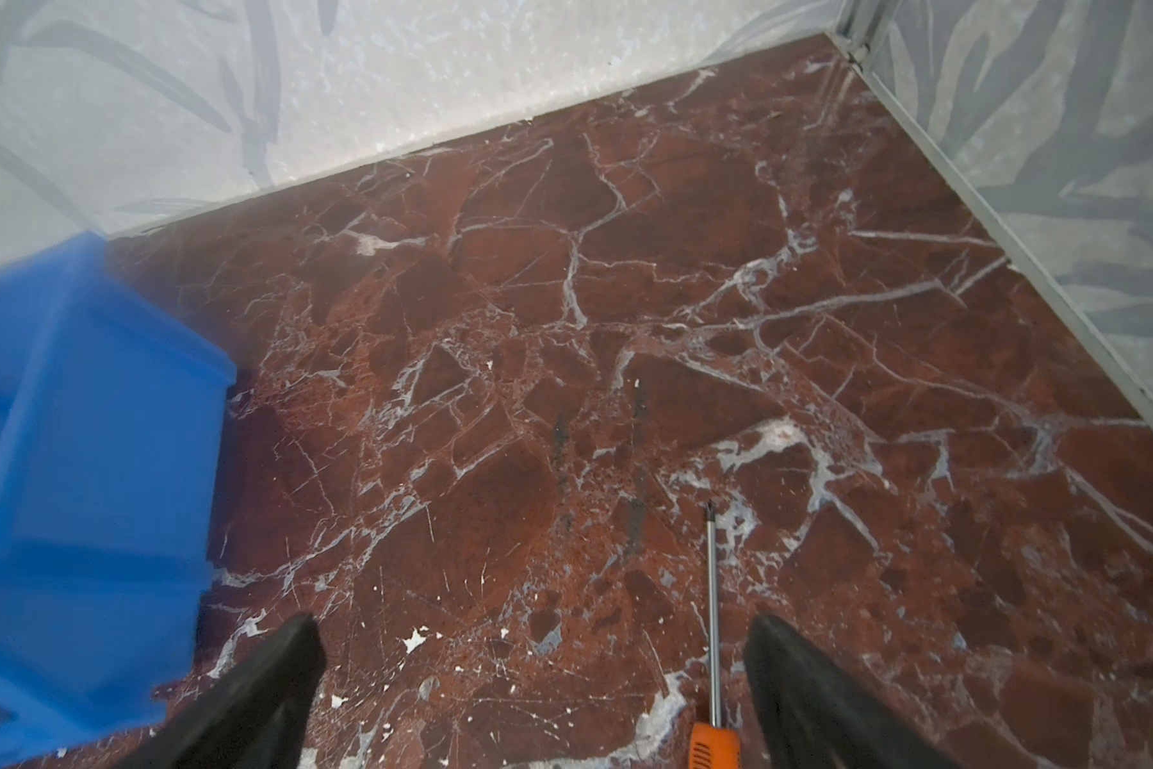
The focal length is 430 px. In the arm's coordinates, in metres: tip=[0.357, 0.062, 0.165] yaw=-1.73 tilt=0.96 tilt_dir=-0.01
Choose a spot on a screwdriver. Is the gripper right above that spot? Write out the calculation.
Screwdriver: pixel (713, 743)
Going straight down, the gripper lands at: (582, 631)
Error right in the picture ≈ 0.056 m
Error up in the picture ≈ -0.041 m
Picture right, in the arm's axes = (cos(yaw), sin(yaw)) = (cos(-1.73), sin(-1.73)) = (-0.159, -0.987)
Picture up, in the arm's axes = (-sin(yaw), cos(yaw)) = (0.987, -0.159)
Move = error right × picture right + error up × picture up = 0.056 × (-0.159, -0.987) + (-0.041) × (0.987, -0.159) = (-0.049, -0.049) m
New position = tip + move = (0.357, 0.062) + (-0.049, -0.049) = (0.308, 0.013) m
Length of the move = √((-0.049)² + (-0.049)²) = 0.069 m
Lined up (within 0.02 m)? 0.069 ≥ 0.02, so no
